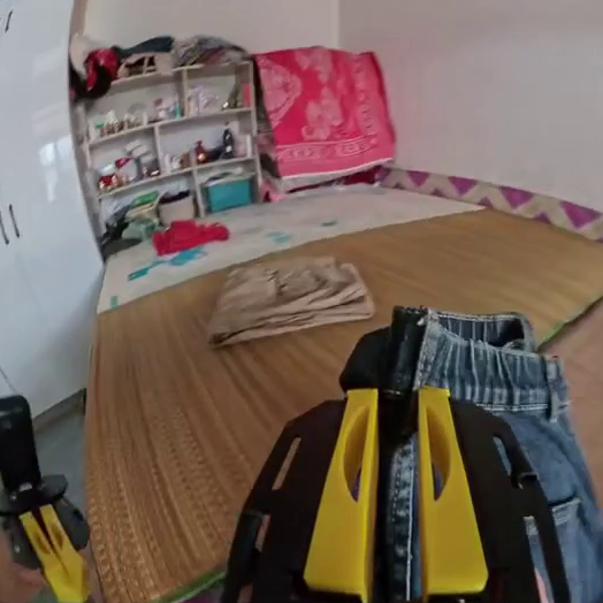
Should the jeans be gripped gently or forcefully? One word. Gently
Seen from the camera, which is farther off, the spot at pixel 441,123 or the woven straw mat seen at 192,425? spot at pixel 441,123
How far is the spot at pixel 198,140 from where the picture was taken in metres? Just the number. 2.55
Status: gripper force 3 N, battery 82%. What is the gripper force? The gripper force is 3 N.
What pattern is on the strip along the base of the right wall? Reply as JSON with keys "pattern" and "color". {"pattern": "triangles", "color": "purple"}
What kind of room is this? It looks like a home room with a mat on the floor or bed, a tall white cabinet and open shelves.
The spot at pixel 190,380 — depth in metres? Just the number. 0.68
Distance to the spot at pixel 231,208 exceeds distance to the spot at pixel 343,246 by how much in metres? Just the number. 1.34
